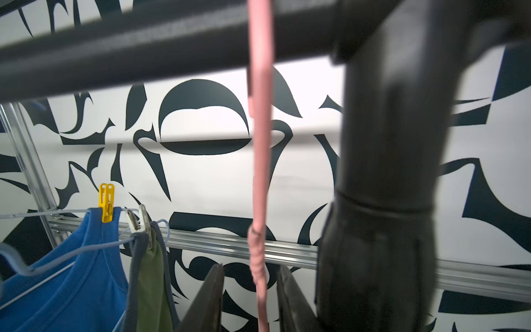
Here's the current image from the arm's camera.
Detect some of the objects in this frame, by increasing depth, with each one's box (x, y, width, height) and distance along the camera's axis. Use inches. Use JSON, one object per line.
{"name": "blue tank top", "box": [0, 207, 128, 125], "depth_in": 10.9}
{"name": "yellow clothespin", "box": [98, 183, 16, 40], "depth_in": 11.5}

